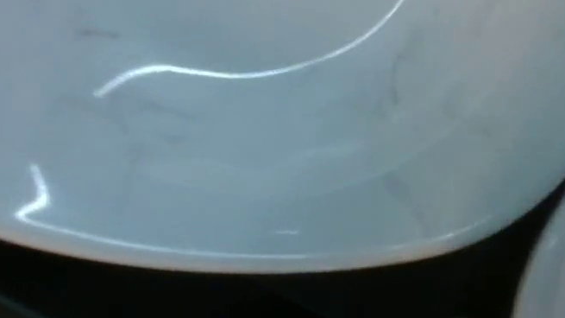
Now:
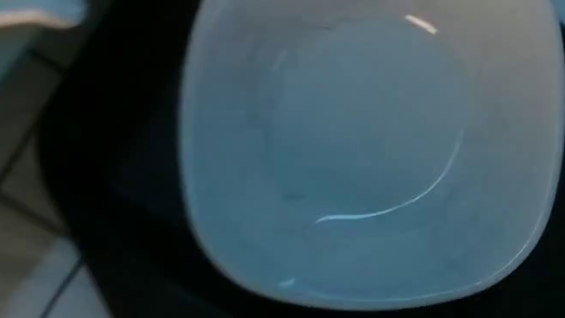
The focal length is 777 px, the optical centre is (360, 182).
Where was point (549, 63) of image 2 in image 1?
out of view
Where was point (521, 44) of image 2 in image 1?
out of view
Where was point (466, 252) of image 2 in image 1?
[431, 168]
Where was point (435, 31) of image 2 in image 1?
out of view
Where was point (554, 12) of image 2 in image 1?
out of view
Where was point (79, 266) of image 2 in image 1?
out of view
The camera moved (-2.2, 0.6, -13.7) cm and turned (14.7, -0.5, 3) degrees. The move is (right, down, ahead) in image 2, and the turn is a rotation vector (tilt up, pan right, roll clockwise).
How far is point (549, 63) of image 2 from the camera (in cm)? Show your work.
Match in image 1: out of view, so can't triangulate
Depth by eye ≈ 26.5 cm
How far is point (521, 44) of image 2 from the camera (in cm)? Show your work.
Match in image 1: out of view, so can't triangulate
Depth by eye ≈ 27.0 cm
